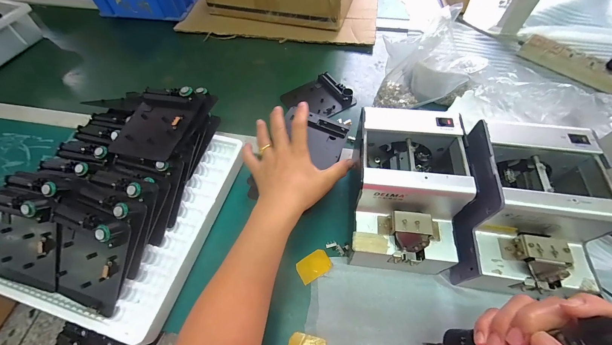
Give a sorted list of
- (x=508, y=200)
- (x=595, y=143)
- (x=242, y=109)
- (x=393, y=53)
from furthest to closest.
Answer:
(x=242, y=109) → (x=393, y=53) → (x=595, y=143) → (x=508, y=200)

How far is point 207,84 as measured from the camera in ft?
1.977

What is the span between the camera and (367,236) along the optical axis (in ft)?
1.075

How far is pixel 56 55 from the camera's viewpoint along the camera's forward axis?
0.735 meters

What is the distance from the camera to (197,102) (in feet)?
1.400

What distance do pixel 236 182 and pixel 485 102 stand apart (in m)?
0.432

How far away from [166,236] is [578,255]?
53.5 centimetres

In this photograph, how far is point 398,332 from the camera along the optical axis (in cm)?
33.3

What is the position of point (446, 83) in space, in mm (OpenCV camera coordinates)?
(264, -166, 494)

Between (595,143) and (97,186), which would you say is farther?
(97,186)

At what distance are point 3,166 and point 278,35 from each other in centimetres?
63.4

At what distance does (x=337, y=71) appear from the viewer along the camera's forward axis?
0.629 metres

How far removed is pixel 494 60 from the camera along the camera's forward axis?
2.029ft

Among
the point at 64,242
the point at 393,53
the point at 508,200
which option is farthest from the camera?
the point at 393,53

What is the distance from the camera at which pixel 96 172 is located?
15.45 inches

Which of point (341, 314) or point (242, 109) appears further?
point (242, 109)

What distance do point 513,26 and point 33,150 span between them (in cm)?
109.5

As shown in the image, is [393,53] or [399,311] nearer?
[399,311]

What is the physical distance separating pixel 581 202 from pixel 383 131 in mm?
211

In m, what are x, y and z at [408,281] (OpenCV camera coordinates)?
(0.143, 0.152, 0.368)

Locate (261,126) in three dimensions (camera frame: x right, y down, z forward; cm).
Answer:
(-6.9, -7.1, 40.7)

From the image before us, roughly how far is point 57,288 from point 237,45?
0.597 metres

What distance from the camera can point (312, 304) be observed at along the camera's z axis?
0.363 metres
